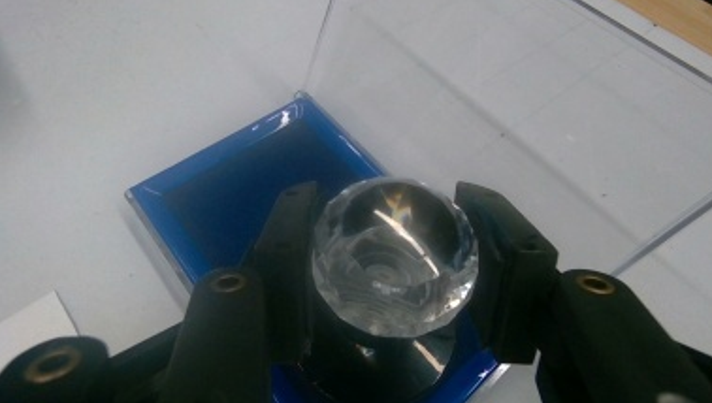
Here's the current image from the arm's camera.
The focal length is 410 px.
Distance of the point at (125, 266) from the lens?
~155 mm
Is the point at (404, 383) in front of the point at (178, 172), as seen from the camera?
Yes
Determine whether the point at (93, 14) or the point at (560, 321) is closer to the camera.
The point at (560, 321)
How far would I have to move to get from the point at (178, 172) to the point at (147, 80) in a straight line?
~76 mm
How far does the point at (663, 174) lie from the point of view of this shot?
~198 mm
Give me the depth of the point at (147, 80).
~206 mm
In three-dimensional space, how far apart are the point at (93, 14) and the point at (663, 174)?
~311 mm
